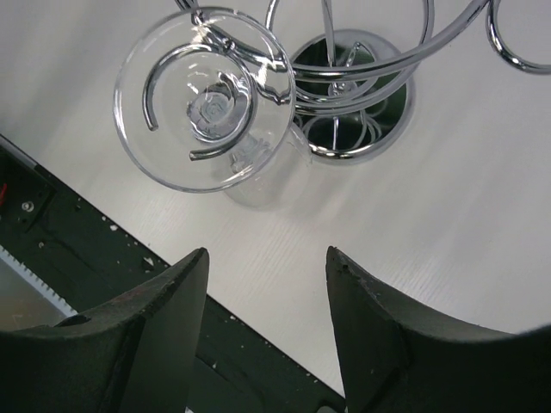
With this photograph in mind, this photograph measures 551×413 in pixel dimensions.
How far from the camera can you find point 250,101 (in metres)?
0.127

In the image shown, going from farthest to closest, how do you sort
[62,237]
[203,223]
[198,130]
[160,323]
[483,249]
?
[62,237] → [203,223] → [483,249] → [198,130] → [160,323]

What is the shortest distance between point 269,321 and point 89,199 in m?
0.270

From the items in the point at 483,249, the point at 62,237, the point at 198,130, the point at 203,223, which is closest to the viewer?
the point at 198,130

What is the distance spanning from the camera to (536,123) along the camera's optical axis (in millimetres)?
335

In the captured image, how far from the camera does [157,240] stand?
1.319ft

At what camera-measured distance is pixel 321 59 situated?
36.5 cm

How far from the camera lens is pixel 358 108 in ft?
0.592

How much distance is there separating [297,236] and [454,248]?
161 mm

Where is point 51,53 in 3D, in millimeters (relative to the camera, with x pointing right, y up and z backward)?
(-304, 211, -452)

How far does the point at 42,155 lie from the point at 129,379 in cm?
48.0

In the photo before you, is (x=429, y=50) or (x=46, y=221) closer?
(x=429, y=50)

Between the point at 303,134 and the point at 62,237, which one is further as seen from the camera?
the point at 62,237

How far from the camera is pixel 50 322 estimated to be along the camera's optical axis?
1.368ft

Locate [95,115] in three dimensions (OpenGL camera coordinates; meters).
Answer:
(-0.231, 0.121, -0.431)

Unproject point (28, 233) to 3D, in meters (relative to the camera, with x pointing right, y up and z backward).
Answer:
(-0.318, -0.031, -0.431)

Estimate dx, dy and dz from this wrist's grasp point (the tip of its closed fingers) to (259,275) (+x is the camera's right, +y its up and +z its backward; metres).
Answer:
(-0.014, -0.054, -0.227)

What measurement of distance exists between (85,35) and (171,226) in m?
0.287

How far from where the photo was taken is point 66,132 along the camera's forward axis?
1.437 feet

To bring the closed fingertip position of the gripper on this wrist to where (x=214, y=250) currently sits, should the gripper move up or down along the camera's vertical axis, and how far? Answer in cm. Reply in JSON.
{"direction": "down", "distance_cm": 2.8}

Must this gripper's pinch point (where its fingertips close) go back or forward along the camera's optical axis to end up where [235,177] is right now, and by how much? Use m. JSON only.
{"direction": "back", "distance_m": 0.022}

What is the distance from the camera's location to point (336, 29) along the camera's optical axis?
380mm

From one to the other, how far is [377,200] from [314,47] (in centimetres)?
18.1

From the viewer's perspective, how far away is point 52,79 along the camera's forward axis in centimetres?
44.9

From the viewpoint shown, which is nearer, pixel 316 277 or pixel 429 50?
pixel 429 50

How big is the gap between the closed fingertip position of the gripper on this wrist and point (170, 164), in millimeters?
56

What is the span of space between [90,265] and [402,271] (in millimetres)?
364
